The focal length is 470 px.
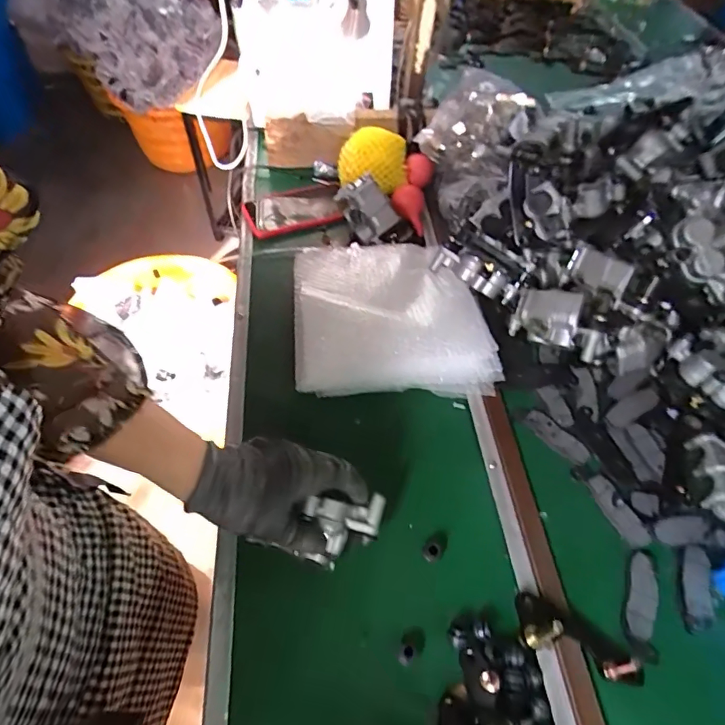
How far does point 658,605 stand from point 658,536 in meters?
0.06

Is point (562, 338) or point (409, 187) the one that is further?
point (409, 187)

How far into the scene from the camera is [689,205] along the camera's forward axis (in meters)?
0.49

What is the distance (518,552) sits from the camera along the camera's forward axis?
44.2 centimetres

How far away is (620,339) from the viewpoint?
53.9 cm

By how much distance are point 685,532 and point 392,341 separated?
0.34 m

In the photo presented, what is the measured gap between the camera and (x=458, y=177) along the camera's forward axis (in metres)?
0.72

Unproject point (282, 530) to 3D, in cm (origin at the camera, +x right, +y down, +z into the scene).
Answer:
(-6.2, 13.2, 36.9)

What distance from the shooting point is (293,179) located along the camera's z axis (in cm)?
75.1

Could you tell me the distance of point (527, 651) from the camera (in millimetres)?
392

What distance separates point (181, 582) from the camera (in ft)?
1.93

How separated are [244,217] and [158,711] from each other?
62.4 centimetres

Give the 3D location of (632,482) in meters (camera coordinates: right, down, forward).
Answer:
(0.282, 0.126, 0.493)

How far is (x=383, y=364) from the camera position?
1.655 ft

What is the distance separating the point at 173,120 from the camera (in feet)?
5.86

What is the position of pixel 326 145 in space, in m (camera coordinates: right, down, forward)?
(-0.057, -0.343, 0.746)

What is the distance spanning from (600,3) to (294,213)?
1360mm

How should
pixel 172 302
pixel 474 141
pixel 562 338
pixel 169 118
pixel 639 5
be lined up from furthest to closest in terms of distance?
pixel 169 118 > pixel 639 5 > pixel 172 302 > pixel 474 141 > pixel 562 338

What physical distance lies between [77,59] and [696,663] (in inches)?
106.70

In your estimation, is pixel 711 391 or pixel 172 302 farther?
pixel 172 302

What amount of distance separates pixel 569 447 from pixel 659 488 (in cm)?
9.5

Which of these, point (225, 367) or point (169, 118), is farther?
point (169, 118)

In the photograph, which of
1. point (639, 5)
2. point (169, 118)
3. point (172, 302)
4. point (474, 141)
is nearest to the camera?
point (474, 141)
